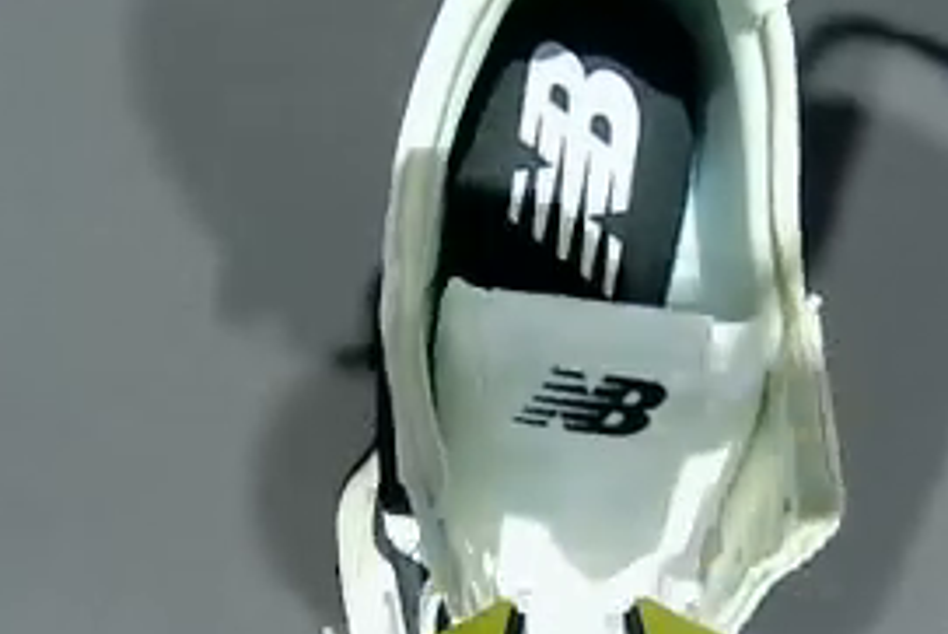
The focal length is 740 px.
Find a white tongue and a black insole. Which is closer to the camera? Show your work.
White tongue: pixel (596, 422), depth ~ 12.8 cm
Black insole: pixel (578, 127), depth ~ 17.4 cm
Comparison: 12.8 < 17.4
Closer: white tongue
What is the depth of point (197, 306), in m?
0.21
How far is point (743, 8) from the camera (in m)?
0.12
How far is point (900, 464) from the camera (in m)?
0.24
